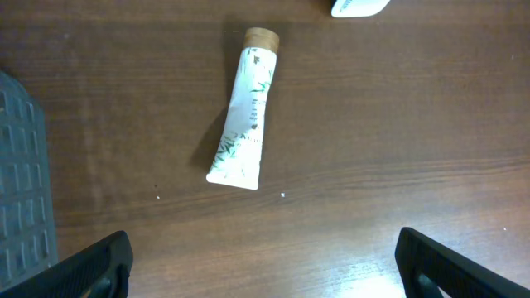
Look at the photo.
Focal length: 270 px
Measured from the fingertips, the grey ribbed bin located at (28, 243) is 28 cm away.
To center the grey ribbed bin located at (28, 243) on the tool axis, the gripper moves 23 cm left and 12 cm down.
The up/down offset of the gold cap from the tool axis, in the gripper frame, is 5 cm up.
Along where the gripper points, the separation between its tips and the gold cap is 31 cm.
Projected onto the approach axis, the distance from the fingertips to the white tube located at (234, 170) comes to 23 cm.
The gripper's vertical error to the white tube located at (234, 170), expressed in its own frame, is 11 cm down.
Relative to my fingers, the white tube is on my left.
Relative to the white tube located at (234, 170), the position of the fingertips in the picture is lower.
